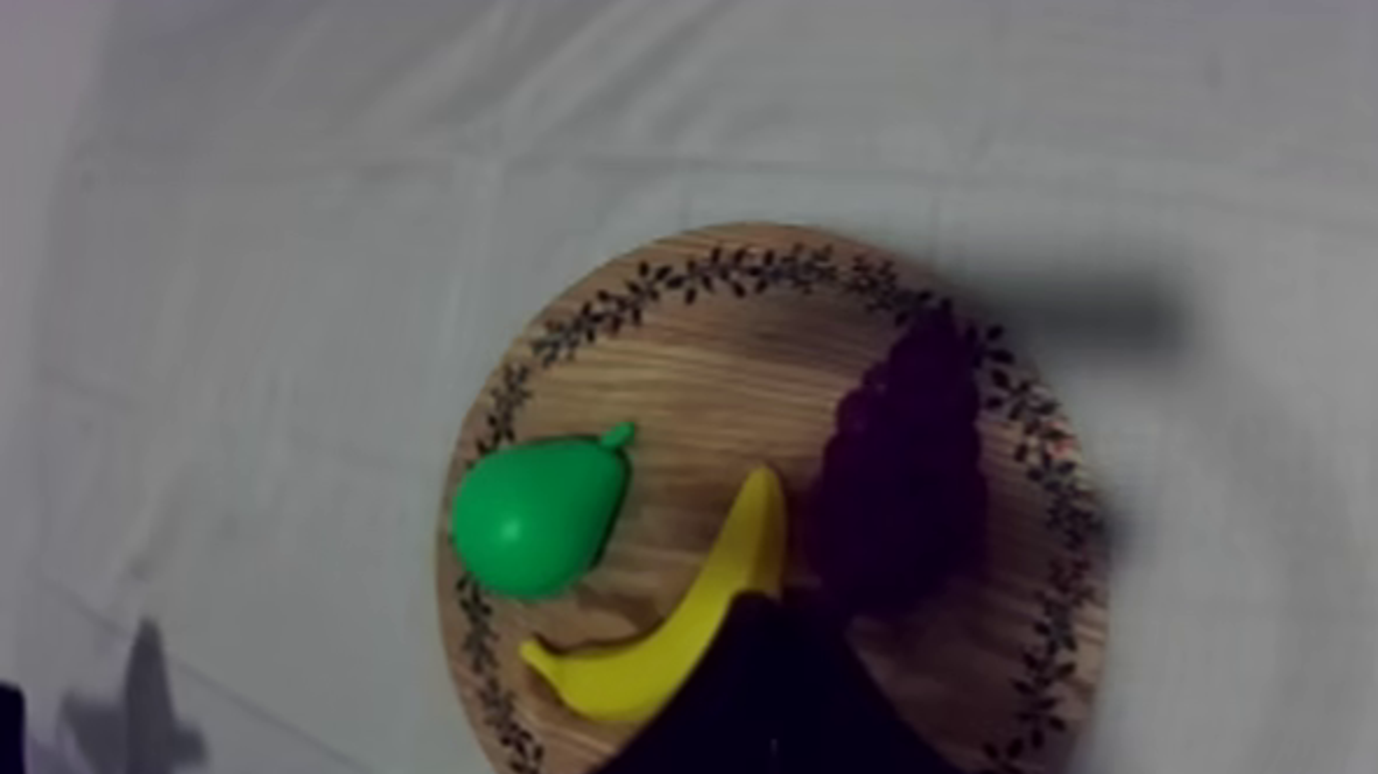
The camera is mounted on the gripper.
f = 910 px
Query: Which is nearer the left edge of the frame, the grapes seen at [898, 465] or the pear?
Result: the pear
Query: If this photo were flipped left-to-right, would the grapes seen at [898, 465] be to the right or left of the pear?
Result: left
